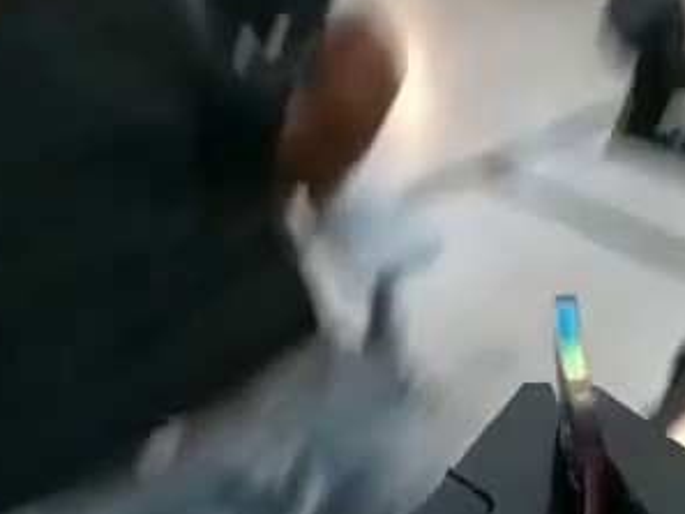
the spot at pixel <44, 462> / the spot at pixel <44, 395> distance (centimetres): 5.8
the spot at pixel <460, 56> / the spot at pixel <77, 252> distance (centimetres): 348.0
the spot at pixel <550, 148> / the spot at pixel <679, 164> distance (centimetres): 221.7
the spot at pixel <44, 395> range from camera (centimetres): 64.8
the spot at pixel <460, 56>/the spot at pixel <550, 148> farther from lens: spot at pixel <460, 56>
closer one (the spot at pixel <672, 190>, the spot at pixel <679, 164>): spot at pixel <679, 164>
